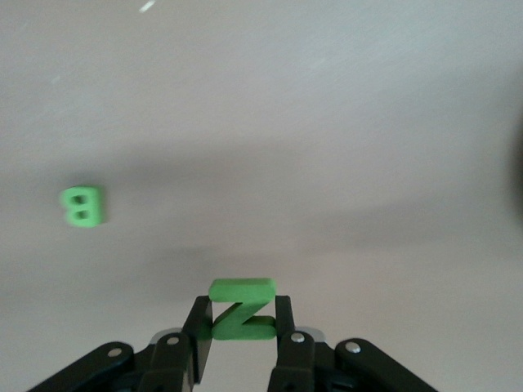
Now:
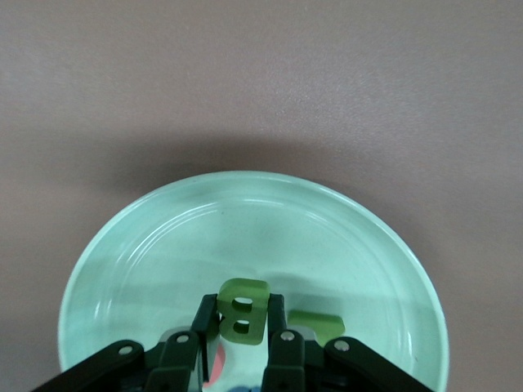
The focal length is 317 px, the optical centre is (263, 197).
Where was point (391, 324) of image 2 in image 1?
out of view
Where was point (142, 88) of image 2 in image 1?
out of view
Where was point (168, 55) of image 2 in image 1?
out of view
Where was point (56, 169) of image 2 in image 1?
[495, 62]
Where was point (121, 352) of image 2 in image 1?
on the gripper
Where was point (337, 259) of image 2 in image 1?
out of view
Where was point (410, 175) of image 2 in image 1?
out of view
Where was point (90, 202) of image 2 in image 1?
out of view
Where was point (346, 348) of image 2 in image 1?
on the gripper
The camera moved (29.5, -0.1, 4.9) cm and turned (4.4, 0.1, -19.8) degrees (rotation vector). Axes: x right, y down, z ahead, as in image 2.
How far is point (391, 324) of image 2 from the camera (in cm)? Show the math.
In image 1: out of view, so can't triangulate
Depth ≈ 17.1 cm
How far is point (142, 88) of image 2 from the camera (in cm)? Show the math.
In image 1: out of view, so can't triangulate
Depth ≈ 16.3 cm
